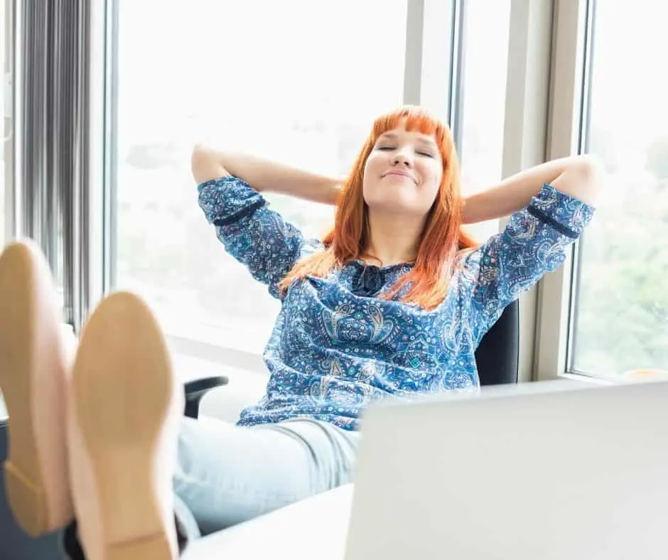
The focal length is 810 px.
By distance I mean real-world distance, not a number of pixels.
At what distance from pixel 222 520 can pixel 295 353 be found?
614 mm

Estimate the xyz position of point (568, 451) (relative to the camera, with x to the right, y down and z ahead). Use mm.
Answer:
(136, 99, 469)

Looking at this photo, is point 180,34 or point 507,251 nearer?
point 507,251

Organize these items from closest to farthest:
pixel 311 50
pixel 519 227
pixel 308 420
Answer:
pixel 308 420
pixel 519 227
pixel 311 50

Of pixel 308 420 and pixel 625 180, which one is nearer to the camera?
pixel 308 420

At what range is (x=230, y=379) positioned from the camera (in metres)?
2.55

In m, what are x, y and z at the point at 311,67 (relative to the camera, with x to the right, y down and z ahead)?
(-0.07, -0.66, 2.49)

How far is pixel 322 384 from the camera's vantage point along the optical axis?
5.01 ft

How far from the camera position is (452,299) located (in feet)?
5.31

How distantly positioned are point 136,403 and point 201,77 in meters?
2.19

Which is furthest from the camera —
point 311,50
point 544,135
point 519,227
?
point 311,50

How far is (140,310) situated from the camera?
2.72 ft

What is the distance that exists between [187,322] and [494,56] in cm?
149

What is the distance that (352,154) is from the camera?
239cm

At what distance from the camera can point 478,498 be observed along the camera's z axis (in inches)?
18.6

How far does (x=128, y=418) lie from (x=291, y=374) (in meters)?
0.80

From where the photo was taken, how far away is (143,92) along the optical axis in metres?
3.05

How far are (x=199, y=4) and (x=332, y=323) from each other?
1653 mm

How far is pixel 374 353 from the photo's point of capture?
1.58 meters

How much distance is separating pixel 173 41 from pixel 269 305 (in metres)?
1.04

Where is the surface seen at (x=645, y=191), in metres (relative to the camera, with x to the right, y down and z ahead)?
(0.70, -0.20, 1.81)

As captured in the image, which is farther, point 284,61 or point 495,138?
point 284,61

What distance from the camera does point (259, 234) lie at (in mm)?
1801
